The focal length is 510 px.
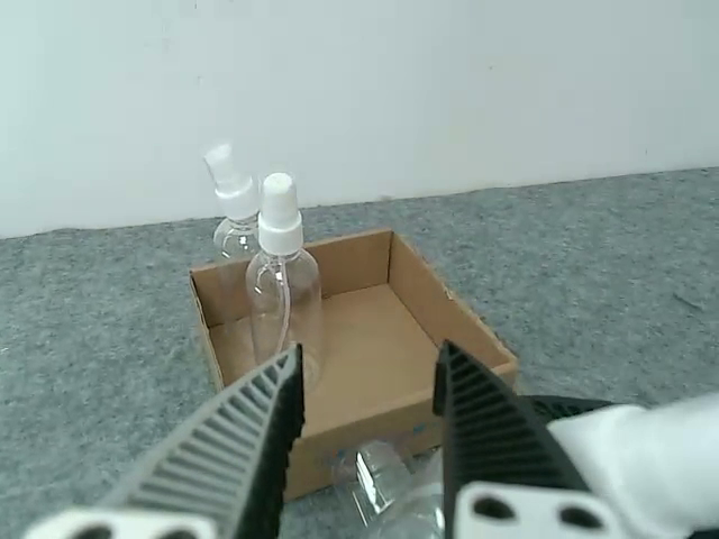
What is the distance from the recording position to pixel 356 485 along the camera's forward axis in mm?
280

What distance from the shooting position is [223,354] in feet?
1.156

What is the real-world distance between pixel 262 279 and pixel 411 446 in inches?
4.99

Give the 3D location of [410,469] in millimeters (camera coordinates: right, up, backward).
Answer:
(30, -114, -291)

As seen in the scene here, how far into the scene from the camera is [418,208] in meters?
0.538

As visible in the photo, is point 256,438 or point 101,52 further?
point 101,52

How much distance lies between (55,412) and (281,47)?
0.324 meters

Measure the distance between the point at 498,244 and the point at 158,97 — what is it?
1.086ft

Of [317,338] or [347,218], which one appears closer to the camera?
[317,338]

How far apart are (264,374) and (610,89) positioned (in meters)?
0.574

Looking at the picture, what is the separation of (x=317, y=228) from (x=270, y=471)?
414mm

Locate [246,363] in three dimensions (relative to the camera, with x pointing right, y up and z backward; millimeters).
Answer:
(-77, -63, -348)

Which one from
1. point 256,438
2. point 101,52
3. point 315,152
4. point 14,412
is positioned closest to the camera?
point 256,438

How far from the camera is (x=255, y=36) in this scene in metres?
0.420

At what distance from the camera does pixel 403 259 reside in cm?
39.3

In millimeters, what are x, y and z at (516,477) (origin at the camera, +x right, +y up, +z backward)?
(26, -34, -83)

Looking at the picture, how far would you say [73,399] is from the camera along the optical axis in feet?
1.044

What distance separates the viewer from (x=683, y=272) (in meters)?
0.469

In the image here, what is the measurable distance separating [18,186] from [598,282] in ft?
1.671

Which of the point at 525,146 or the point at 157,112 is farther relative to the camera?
the point at 525,146

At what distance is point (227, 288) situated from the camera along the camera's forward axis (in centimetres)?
35.6

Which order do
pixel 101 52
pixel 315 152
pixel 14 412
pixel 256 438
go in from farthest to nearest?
pixel 315 152 > pixel 101 52 > pixel 14 412 > pixel 256 438

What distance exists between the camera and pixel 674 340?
1.287ft
